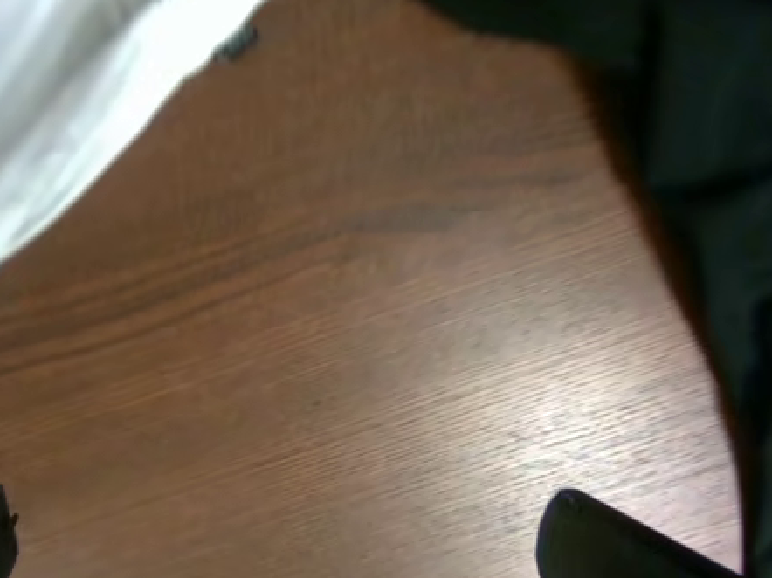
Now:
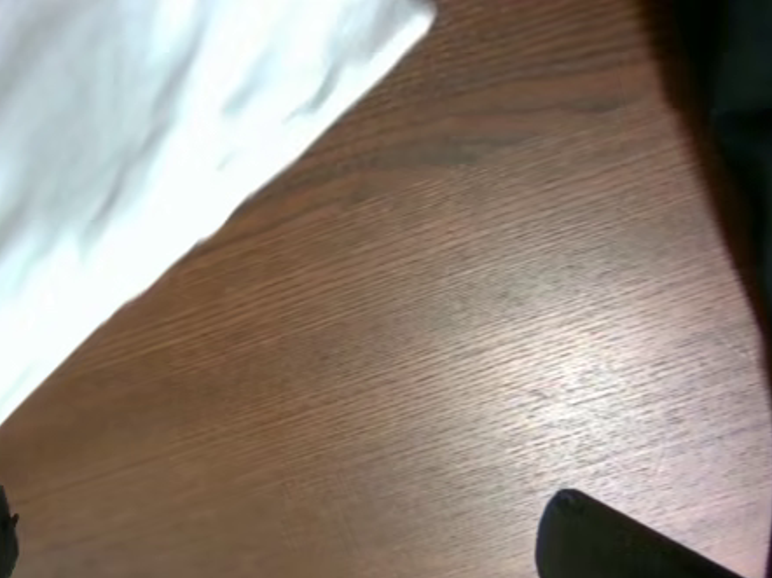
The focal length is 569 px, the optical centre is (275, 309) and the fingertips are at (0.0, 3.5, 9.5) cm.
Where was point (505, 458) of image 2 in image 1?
[486, 497]
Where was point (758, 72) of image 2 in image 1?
[684, 153]
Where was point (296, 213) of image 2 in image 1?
[291, 271]
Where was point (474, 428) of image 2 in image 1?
[456, 469]
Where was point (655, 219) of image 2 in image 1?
[610, 277]
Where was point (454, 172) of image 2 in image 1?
[431, 235]
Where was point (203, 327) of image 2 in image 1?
[207, 374]
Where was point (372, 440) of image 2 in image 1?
[362, 481]
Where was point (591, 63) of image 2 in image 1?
[546, 144]
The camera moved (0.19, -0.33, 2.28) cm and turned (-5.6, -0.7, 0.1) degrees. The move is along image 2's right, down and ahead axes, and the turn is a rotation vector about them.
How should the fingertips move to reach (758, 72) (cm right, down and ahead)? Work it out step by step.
Same point in image 1: (684, 153)
Lens distortion: small
Without the rotation = (684, 153) rotated by (5.6, 0.7, -0.1) degrees = (708, 89)
Parallax in x = 708 - 758 = -50 px
Pixels from centre = 708 - 275 = 433 px
Depth = (focal length · move right - pixels from centre · move ahead) / parallax = (569 · 0.19 - 433 · 2.28) / (-50) = (108.11 - 987.24) / (-50) = -879.13 / (-50) = 17.6 cm
Right of the camera ≈ 15.1 cm
Down from the camera ≈ -7.4 cm
Offset = (right, down, depth) - fingertips = (15.1, -7.4, 17.6) - (0.0, 3.5, 9.5) = (15.1, -10.9, 8.1) cm
Between the fingers? no
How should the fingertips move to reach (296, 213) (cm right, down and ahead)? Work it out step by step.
Same point in image 1: (291, 271)
Lens distortion: small
Without the rotation = (291, 271) rotated by (5.6, 0.7, -0.1) degrees = (298, 215)
Parallax in x = 298 - 296 = 2 px, too small to triangulate
Depth by eye ≈ 20.8 cm
Right of the camera = (x - centre x) · depth / focal length = (296 - 275) · 20.8 / 569 = 0.8 cm
Down from the camera = (y - centre y) · depth / focal length = (213 - 309) · 20.8 / 569 = -3.5 cm
Offset = (right, down, depth) - fingertips = (0.8, -3.5, 20.8) - (0.0, 3.5, 9.5) = (0.8, -7.0, 11.3) cm
Between the fingers? no
